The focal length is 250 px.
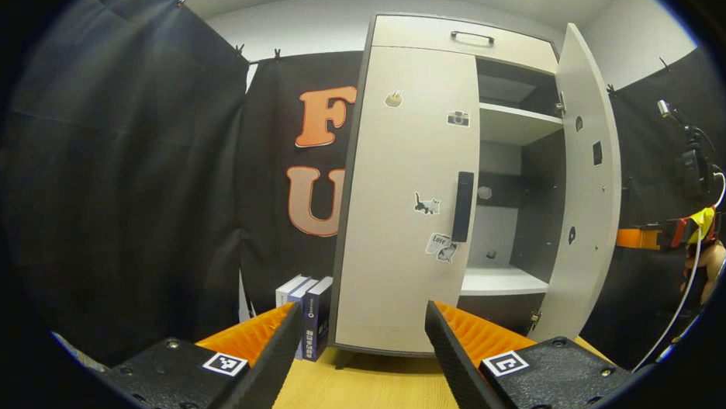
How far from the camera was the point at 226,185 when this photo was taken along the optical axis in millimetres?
1033

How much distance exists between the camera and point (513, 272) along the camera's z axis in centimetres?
61.0

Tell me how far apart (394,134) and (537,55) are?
1.623 ft

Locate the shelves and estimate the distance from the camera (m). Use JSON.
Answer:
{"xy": [512, 125], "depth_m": 0.523}

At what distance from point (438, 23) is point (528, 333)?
96.6 cm

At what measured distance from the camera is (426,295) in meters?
0.485

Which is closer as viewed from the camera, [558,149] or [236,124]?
[558,149]

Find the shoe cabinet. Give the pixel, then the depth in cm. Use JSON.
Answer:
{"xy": [450, 191], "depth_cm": 46.8}

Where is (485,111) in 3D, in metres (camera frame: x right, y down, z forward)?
(0.281, -0.237, 0.482)

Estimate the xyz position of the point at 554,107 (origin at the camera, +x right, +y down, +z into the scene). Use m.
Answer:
(0.484, -0.264, 0.438)

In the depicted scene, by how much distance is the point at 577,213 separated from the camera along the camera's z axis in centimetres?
38.2

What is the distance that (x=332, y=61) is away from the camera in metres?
1.041

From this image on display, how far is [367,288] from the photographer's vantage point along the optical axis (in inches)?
19.84

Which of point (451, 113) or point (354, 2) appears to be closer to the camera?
point (451, 113)

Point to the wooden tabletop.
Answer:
[368,400]

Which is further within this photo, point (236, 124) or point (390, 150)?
point (236, 124)

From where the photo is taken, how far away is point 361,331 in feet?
1.686

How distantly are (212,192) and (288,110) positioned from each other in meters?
0.564

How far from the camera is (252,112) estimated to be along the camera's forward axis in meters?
1.086

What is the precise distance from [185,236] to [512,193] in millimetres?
1207
